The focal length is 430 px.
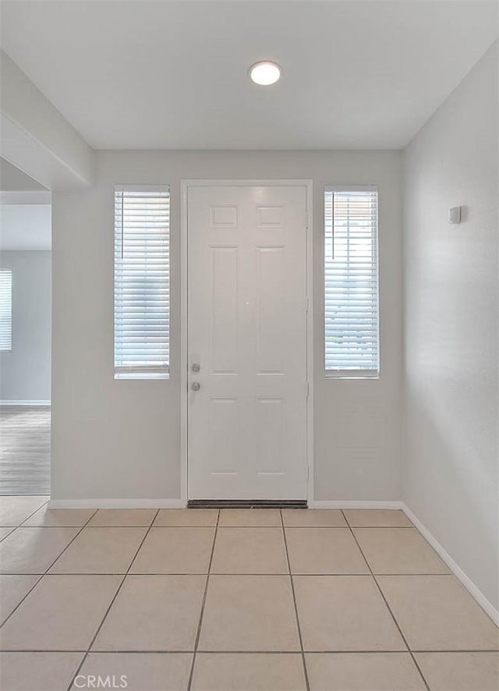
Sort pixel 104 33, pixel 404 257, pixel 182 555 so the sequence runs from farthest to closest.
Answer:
pixel 404 257, pixel 182 555, pixel 104 33

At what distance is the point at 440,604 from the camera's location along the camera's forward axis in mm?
2062

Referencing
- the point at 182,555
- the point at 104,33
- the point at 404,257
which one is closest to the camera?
the point at 104,33

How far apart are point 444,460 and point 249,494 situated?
1403 mm

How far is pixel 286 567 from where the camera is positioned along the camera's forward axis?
7.81ft

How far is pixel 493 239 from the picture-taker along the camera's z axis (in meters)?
1.97

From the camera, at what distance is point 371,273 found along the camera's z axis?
3.19m

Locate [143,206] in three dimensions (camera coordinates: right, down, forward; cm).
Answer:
(-79, -104, 318)

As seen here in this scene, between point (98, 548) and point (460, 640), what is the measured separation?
198 cm

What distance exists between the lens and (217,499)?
3182 mm

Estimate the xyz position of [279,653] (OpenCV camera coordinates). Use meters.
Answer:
(0.12, 1.27, 1.75)

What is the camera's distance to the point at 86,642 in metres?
1.82

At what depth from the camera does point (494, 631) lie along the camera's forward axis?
6.17 ft

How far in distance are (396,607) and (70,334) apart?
8.82ft

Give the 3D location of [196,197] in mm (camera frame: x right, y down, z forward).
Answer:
(-390, -1096, 3154)

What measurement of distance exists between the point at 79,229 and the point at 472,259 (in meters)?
2.62

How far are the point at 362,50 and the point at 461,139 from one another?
2.35ft

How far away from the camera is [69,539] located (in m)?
2.71

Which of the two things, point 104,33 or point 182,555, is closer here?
point 104,33

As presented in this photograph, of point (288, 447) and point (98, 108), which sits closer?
point (98, 108)

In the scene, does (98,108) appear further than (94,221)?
No

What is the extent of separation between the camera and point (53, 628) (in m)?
1.91

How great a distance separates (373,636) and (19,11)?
9.95 ft
